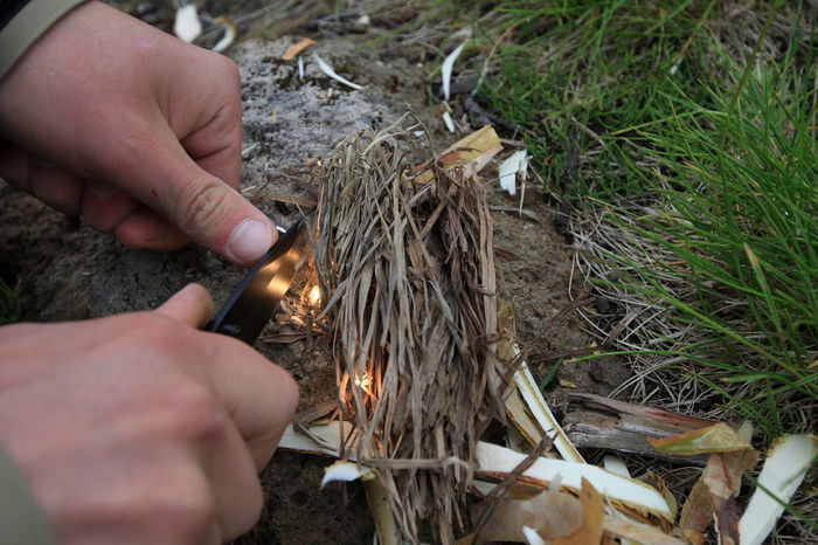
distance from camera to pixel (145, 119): 45 cm.
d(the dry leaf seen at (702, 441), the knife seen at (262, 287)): 21 cm.
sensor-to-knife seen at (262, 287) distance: 43 cm.
